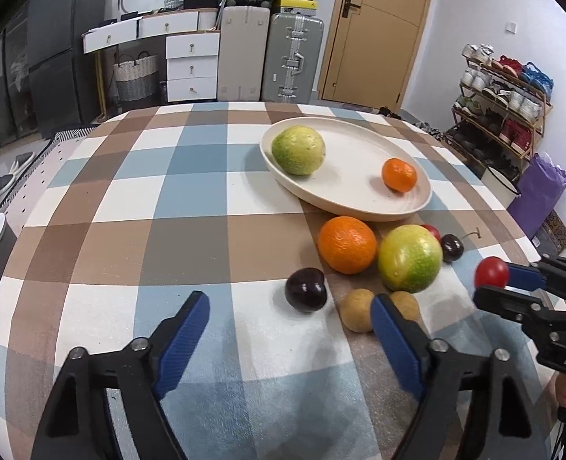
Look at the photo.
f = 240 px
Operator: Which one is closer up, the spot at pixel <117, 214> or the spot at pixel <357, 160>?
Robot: the spot at pixel <117, 214>
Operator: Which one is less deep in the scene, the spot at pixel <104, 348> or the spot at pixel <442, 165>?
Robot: the spot at pixel <104, 348>
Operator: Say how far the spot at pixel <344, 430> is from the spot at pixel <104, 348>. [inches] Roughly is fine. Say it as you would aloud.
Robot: seven inches
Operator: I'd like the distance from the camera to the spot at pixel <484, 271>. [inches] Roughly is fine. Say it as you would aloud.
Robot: six inches
